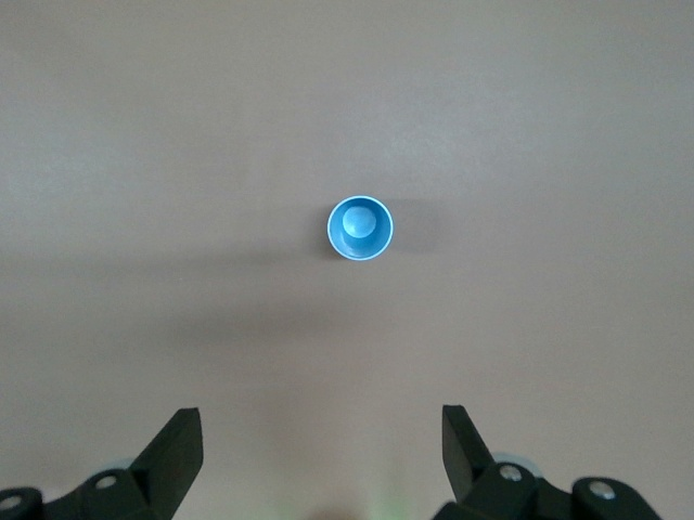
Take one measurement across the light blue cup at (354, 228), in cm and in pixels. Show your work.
True size: about 9.0 cm
Opposite edges: (328, 228), (393, 228)
Apparent size = 393 - 328 = 65 px
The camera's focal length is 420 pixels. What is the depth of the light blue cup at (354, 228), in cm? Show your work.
Distance from the camera = focal length * true size / apparent size = 420 * 9.0 / 65 = 58.2 cm
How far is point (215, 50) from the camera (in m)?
0.572
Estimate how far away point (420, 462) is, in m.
0.675
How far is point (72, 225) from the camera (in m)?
0.621
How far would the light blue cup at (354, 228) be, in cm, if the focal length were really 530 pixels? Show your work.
Distance from the camera = focal length * true size / apparent size = 530 * 9.0 / 65 = 73.4 cm
